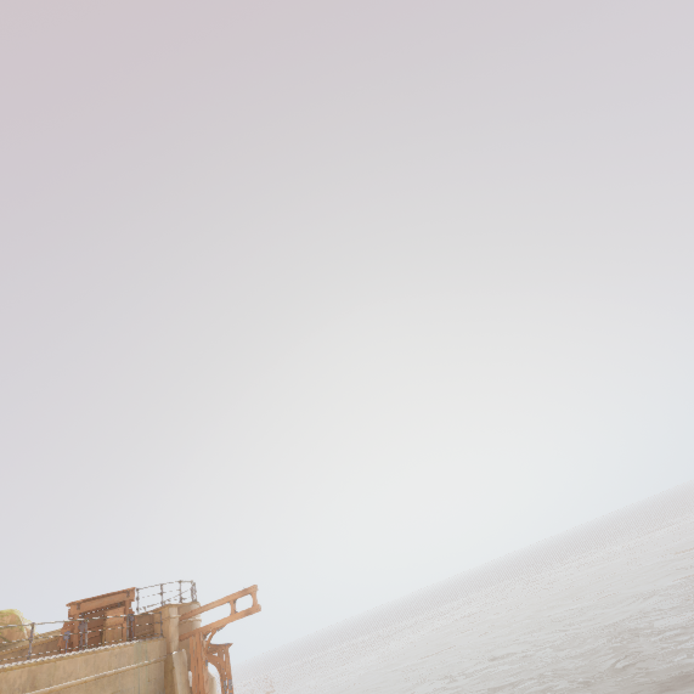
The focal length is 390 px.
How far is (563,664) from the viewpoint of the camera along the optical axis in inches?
965

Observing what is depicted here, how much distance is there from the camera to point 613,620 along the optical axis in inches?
1162

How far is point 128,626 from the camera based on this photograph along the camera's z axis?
47.8ft

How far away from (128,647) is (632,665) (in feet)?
79.0

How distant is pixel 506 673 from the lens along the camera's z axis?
27.4 m

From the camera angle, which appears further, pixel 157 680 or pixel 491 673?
pixel 491 673

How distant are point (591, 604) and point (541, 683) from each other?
2052cm

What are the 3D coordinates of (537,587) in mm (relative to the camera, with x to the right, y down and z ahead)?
(34060, 42635, 68600)

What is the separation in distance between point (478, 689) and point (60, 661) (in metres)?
26.8

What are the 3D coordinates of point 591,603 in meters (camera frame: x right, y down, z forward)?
(24.49, 25.56, 38.46)

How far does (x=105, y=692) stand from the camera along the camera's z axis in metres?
12.6

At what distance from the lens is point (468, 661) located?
3541 centimetres

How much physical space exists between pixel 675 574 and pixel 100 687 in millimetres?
46629

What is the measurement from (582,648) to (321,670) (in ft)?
234

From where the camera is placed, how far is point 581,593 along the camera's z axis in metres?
45.8

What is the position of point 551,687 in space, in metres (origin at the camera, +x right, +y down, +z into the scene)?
(11.46, 18.97, 21.66)

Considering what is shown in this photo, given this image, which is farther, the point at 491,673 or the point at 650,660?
the point at 491,673

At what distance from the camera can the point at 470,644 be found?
42.6 m

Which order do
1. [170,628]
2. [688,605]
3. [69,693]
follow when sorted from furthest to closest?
[688,605]
[170,628]
[69,693]

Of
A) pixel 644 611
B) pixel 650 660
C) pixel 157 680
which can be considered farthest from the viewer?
pixel 644 611

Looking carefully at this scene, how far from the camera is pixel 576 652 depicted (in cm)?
2577

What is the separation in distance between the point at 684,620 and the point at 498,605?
5039 cm

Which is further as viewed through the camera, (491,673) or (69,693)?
(491,673)
